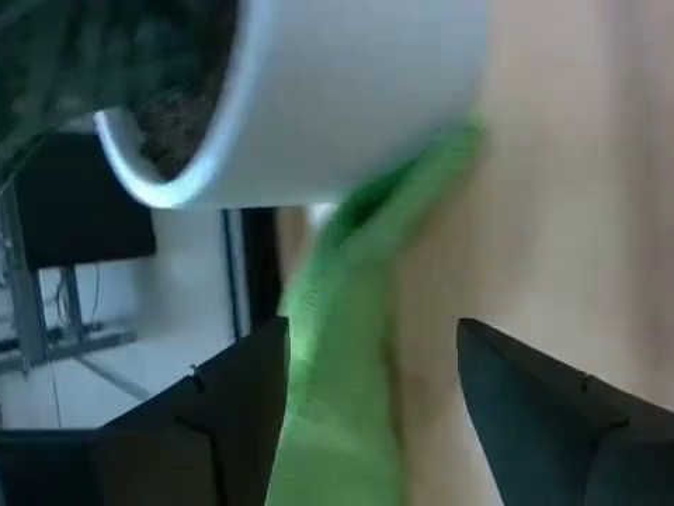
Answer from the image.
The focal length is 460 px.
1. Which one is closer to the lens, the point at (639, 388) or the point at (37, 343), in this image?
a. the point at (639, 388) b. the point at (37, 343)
a
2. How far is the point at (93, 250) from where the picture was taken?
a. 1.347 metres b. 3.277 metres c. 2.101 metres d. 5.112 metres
c
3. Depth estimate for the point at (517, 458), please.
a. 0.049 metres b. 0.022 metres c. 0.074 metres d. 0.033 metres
c
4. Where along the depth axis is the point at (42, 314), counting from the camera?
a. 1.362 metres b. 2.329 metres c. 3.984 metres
b
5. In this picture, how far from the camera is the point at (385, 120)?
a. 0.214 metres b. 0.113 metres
b
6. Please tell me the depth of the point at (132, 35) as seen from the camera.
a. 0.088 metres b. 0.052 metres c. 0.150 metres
a
